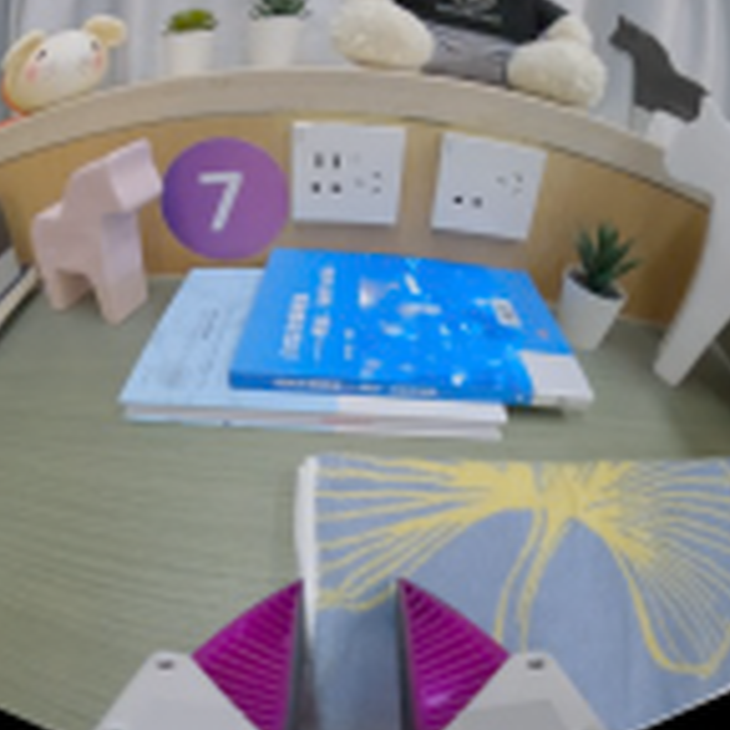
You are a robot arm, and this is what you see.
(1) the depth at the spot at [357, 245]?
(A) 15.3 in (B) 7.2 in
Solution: A
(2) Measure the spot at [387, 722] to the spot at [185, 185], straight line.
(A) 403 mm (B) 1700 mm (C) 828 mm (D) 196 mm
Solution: A
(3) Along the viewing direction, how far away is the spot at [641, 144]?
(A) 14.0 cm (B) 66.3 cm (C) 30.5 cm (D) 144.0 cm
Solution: C
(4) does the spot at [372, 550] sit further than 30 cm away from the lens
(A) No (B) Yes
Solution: A
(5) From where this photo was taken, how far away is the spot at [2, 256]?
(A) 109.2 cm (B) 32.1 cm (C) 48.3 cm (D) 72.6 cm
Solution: B
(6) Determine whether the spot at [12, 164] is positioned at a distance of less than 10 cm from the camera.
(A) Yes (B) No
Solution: B
